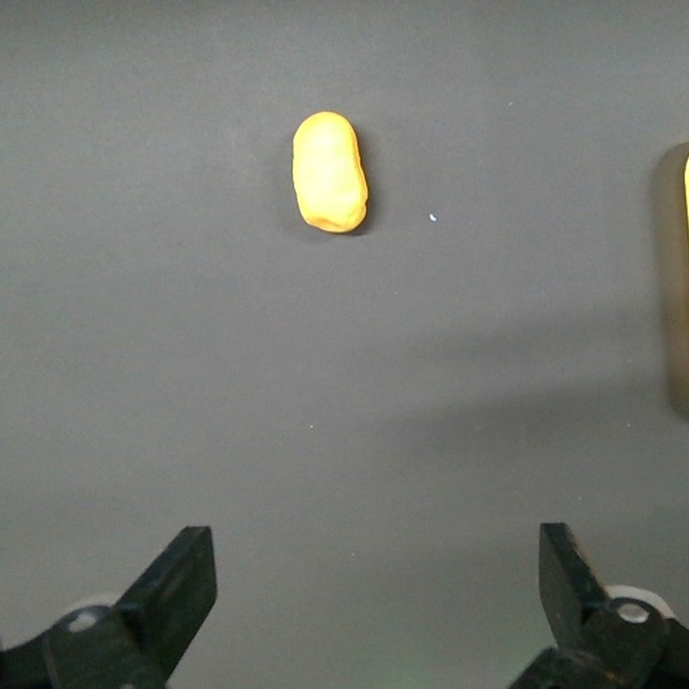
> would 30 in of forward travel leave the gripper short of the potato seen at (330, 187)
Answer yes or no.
no
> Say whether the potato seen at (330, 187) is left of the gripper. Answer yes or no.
yes
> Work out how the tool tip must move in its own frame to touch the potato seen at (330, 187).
left by 2.2 in, up by 6.5 in and forward by 11.4 in
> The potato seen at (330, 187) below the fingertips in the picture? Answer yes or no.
no
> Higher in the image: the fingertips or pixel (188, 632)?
the fingertips
